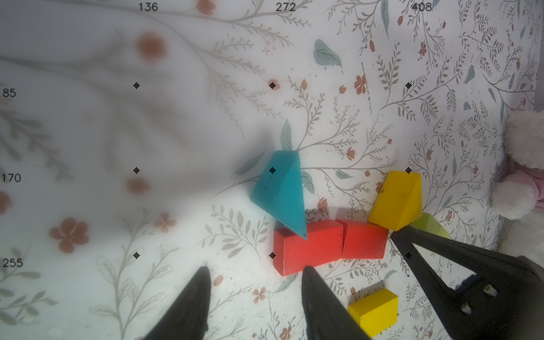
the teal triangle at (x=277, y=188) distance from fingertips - 0.05 metres
